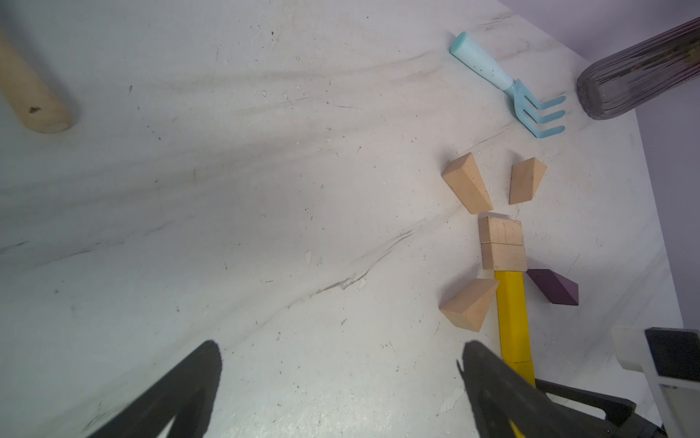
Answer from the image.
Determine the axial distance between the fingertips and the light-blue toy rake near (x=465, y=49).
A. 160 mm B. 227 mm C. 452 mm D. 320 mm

D. 320 mm

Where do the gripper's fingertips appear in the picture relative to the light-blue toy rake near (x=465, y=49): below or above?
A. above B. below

B. below

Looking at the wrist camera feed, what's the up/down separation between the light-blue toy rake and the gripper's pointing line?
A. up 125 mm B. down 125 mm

A. up 125 mm

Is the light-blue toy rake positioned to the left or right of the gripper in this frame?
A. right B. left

A. right

